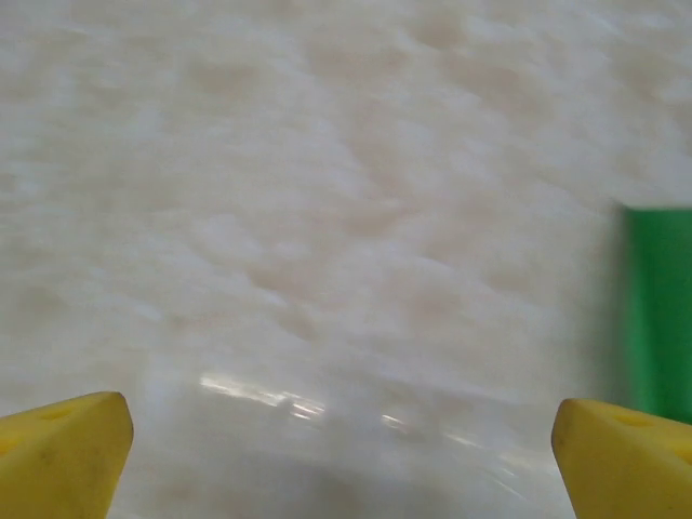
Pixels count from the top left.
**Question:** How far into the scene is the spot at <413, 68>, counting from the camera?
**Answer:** 0.279 m

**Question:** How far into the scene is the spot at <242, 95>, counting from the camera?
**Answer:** 0.277 m

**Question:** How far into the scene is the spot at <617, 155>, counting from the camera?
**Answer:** 0.253 m

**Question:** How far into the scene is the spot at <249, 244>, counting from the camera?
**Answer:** 0.244 m

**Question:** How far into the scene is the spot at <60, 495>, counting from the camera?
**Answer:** 0.073 m

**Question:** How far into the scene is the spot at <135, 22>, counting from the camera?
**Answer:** 0.302 m

